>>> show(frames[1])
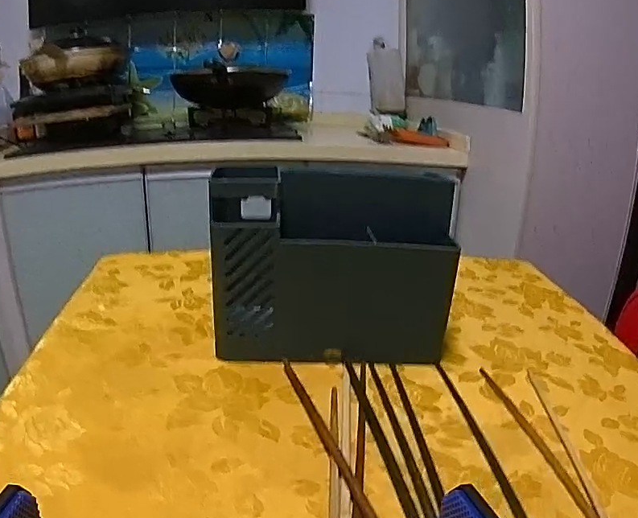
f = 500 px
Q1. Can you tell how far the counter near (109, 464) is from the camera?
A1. 29.2 centimetres

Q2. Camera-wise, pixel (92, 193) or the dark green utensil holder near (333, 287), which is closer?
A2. the dark green utensil holder near (333, 287)

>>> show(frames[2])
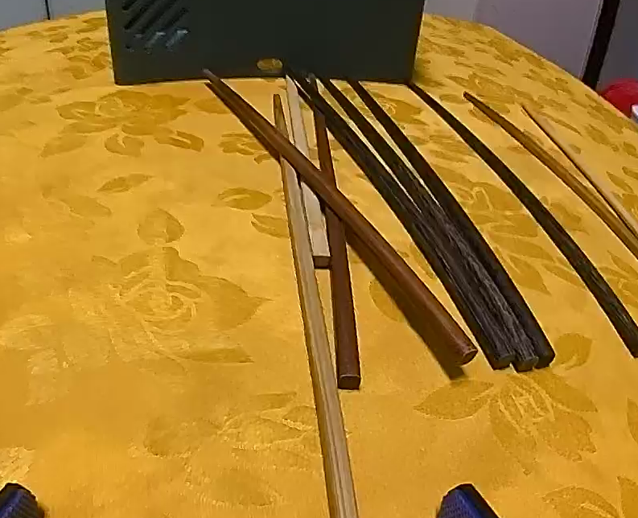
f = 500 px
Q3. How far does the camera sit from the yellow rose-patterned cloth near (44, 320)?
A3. 14.2 centimetres

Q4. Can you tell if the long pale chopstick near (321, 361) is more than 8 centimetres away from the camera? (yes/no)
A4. yes

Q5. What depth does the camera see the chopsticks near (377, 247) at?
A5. 17.1 centimetres

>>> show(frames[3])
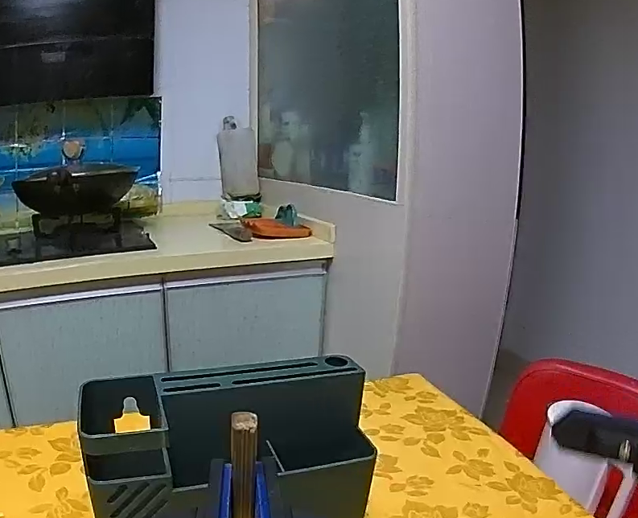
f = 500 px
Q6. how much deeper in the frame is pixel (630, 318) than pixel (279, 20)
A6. 43.7 centimetres

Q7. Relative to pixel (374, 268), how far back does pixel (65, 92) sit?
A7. 17.4 centimetres

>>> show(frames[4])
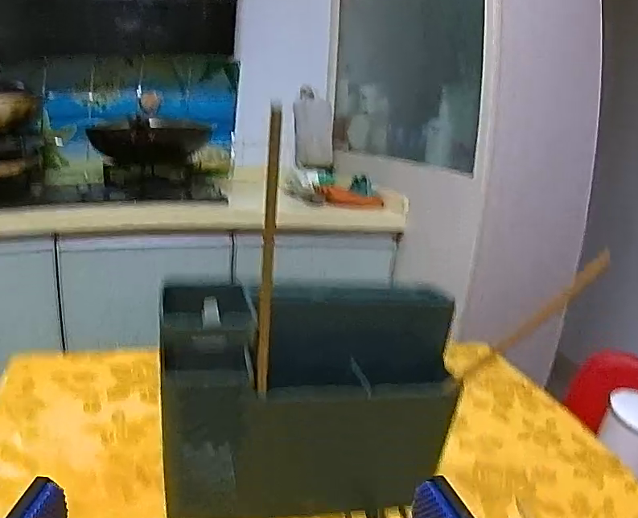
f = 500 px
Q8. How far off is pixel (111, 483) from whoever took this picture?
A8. 33.8 centimetres

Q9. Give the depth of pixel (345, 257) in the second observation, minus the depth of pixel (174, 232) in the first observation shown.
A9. -93.9 centimetres

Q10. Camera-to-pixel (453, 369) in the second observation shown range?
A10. 14.8 centimetres

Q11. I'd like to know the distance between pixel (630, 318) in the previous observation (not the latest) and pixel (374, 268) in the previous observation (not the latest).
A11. 143.6 centimetres

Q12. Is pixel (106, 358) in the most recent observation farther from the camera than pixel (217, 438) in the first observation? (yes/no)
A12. yes

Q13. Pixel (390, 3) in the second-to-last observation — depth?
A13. 87.4 centimetres

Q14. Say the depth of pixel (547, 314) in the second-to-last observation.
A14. 218.4 centimetres

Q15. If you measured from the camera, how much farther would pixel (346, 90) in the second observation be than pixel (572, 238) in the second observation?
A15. 9.6 centimetres

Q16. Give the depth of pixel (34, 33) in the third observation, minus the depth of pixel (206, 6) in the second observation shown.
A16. 81.6 centimetres

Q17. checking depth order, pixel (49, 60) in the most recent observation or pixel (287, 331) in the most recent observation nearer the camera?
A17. pixel (287, 331) in the most recent observation

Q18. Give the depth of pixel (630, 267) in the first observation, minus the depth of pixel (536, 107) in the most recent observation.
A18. 117.0 centimetres

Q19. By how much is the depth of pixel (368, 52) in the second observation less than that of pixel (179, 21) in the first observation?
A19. 111.5 centimetres

